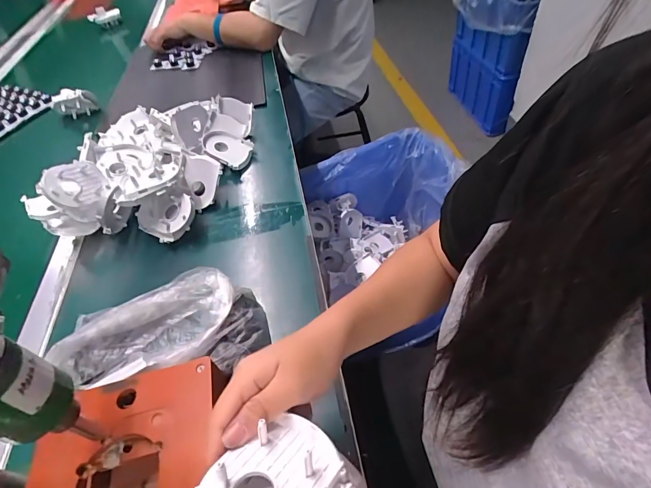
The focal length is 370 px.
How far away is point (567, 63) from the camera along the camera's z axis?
1.136 metres

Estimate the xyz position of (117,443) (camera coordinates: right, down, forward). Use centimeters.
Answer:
(-17.5, 16.8, 31.3)

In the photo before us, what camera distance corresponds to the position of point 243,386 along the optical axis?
252 millimetres

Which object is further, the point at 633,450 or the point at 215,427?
the point at 215,427

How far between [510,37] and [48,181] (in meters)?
1.423

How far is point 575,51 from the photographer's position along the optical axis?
111.7 cm

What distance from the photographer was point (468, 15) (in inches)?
55.45

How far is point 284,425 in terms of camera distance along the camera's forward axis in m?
0.250

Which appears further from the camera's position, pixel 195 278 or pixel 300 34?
pixel 300 34

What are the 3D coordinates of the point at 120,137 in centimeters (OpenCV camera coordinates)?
(-37.2, -19.3, 67.4)

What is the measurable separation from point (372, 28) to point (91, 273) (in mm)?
995

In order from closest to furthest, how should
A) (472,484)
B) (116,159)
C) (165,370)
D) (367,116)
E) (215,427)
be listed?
1. (215,427)
2. (472,484)
3. (165,370)
4. (116,159)
5. (367,116)

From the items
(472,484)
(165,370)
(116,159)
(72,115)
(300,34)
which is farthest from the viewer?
(300,34)

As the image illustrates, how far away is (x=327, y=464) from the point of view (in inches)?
8.84

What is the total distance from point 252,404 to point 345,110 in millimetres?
1116

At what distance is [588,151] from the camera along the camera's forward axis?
21.2cm

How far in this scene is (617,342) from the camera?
20.1cm

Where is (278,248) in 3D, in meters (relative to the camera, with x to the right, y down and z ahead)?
(-0.066, 0.006, 0.521)

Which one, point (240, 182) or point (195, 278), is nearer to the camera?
point (195, 278)

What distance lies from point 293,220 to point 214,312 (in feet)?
0.608

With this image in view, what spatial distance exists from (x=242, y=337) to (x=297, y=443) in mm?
187

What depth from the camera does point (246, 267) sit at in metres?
0.502

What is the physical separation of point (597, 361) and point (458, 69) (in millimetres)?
1691
